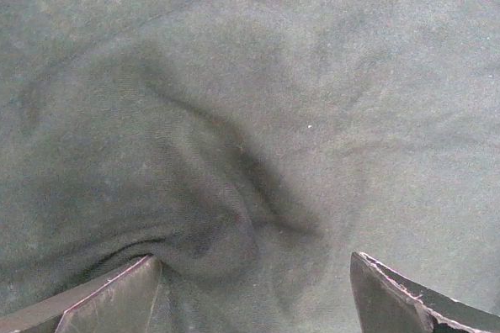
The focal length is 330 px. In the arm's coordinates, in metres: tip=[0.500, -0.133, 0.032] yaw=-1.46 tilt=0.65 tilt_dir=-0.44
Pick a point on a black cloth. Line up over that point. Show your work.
Black cloth: pixel (246, 142)
Where the gripper would land: (245, 248)
Error right in the picture ≈ 0.003 m
Error up in the picture ≈ 0.050 m
Picture right, in the arm's axes = (cos(yaw), sin(yaw)) = (cos(-1.46), sin(-1.46)) = (0.111, -0.994)
Picture up, in the arm's axes = (-sin(yaw), cos(yaw)) = (0.994, 0.111)
Move = error right × picture right + error up × picture up = 0.003 × (0.111, -0.994) + 0.050 × (0.994, 0.111) = (0.050, 0.003) m
New position = tip + move = (0.500, -0.133) + (0.050, 0.003) = (0.550, -0.130) m
Distance to move = √(0.050² + 0.003²) = 0.050 m
Lined up to begin with (within 0.02 m)? 0.050 ≥ 0.02, so no
